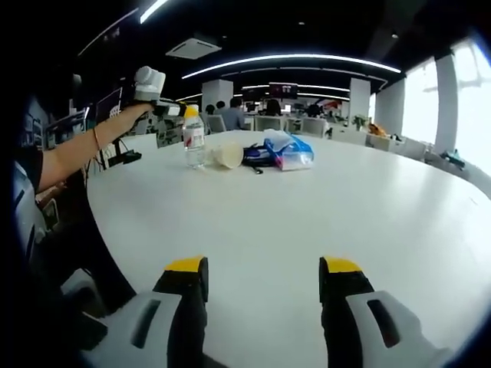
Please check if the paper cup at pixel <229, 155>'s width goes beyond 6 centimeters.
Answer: Yes
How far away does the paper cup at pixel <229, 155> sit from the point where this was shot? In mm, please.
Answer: 420
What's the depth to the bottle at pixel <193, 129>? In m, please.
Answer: 0.372
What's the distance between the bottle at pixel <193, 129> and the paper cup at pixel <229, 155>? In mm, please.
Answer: 116
